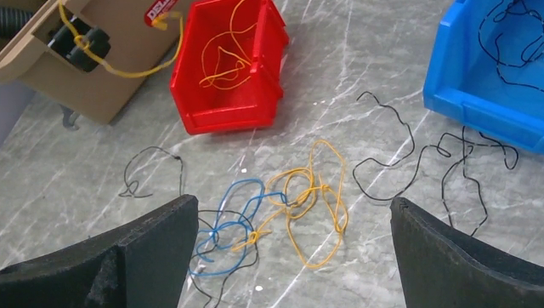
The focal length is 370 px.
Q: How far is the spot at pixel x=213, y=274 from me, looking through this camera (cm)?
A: Approximately 42.2 centimetres.
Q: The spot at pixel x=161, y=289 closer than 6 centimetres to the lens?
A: No.
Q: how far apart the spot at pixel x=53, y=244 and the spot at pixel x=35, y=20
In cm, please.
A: Straight line: 30.1 centimetres.
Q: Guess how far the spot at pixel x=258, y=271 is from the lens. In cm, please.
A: Close to 40.1 centimetres.
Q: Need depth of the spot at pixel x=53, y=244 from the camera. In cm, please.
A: That's 55.0 centimetres.
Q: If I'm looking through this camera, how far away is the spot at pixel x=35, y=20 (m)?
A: Estimated at 0.460 metres.
